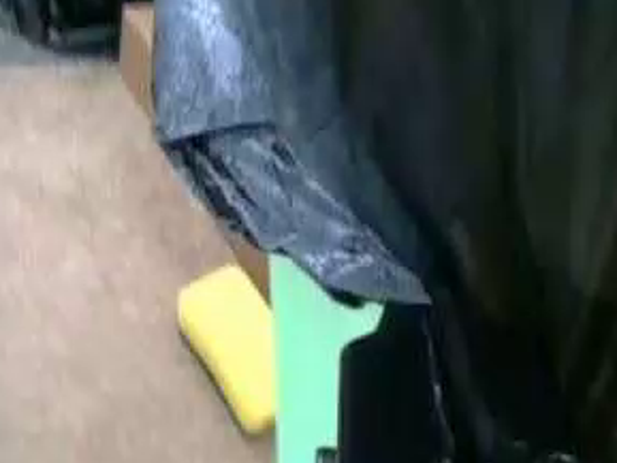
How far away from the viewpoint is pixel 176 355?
56.8 cm

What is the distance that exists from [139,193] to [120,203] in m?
0.022

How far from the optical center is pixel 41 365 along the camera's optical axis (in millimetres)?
519

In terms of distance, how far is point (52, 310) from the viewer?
1.807 ft

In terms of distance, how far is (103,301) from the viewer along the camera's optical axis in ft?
1.876

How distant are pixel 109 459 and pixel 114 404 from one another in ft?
0.124

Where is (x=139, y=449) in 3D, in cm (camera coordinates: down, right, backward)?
(12.0, -12.3, -50.7)

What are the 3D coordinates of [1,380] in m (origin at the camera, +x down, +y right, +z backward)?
(0.080, -0.219, -0.501)

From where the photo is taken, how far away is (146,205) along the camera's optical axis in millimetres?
649

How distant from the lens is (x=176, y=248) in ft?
2.071

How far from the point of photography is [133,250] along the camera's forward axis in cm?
61.4

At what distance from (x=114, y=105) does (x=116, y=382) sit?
263 millimetres

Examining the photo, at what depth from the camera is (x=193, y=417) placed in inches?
21.26

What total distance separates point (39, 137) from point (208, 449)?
0.284m

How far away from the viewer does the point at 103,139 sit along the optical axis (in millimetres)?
682

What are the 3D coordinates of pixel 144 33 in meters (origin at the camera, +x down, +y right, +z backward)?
(-0.147, -0.162, -0.710)
